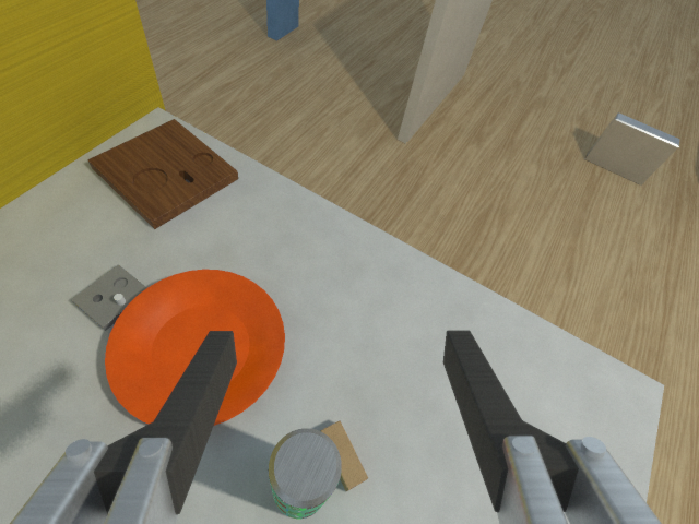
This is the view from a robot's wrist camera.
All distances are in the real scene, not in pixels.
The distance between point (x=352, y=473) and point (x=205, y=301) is 25.2 centimetres.
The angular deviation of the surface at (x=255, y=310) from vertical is 63 deg.
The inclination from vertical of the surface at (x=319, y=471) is 90 deg.
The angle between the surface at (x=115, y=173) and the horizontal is 0 deg.
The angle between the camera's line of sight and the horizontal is 55 deg.
